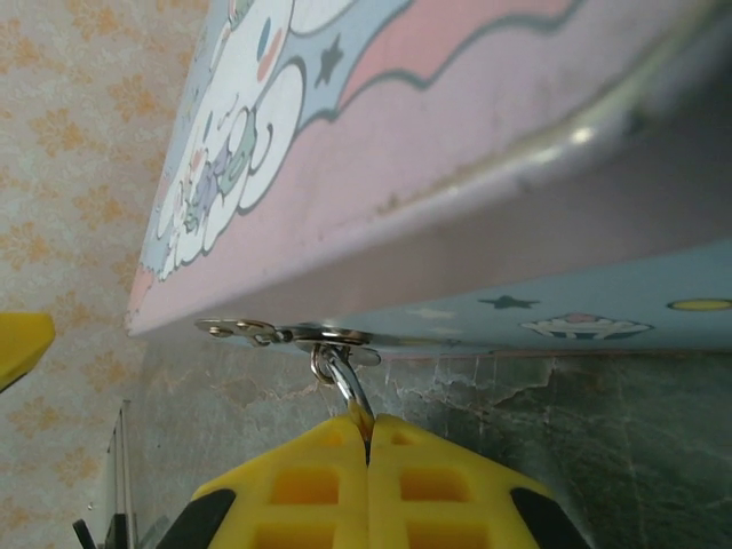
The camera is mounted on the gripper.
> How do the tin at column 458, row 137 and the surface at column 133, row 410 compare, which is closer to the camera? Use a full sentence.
Between the tin at column 458, row 137 and the surface at column 133, row 410, the one more in the foreground is the tin at column 458, row 137.
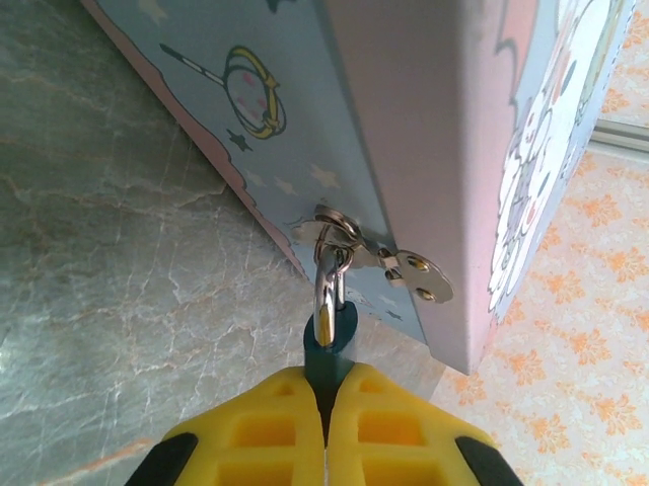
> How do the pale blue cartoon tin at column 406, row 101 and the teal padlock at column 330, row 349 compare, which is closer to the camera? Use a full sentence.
Between the pale blue cartoon tin at column 406, row 101 and the teal padlock at column 330, row 349, the one more in the foreground is the pale blue cartoon tin.
